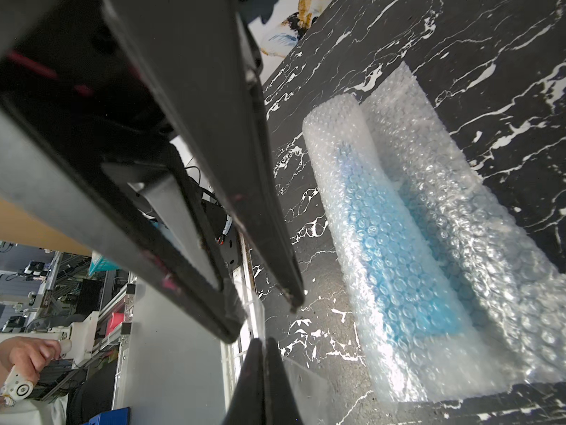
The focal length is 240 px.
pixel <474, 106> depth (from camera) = 25.8cm
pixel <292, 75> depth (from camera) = 49.6cm
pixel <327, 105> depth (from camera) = 32.2cm
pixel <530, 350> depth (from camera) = 18.0cm
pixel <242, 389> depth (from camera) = 6.7cm
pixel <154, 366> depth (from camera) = 51.5cm
